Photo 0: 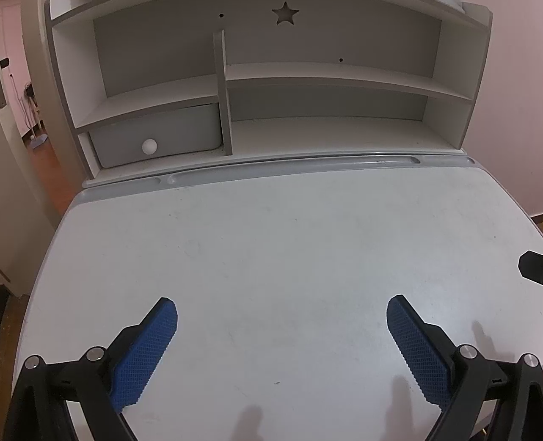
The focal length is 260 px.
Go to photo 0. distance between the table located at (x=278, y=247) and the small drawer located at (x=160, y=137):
10.4in
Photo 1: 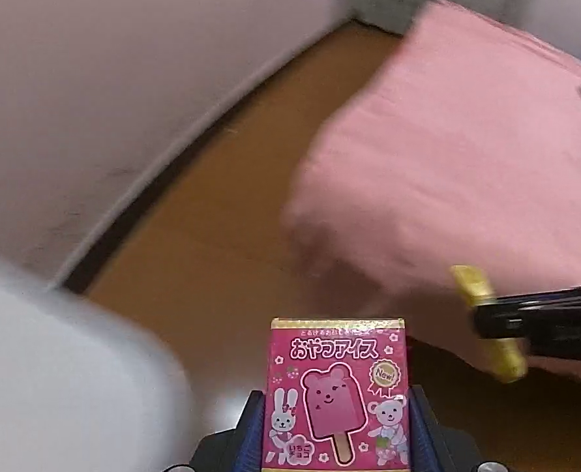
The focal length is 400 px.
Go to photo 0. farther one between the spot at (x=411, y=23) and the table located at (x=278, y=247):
The spot at (x=411, y=23)
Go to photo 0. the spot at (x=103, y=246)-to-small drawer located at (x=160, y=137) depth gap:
4.0in
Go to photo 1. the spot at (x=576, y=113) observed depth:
43.0in
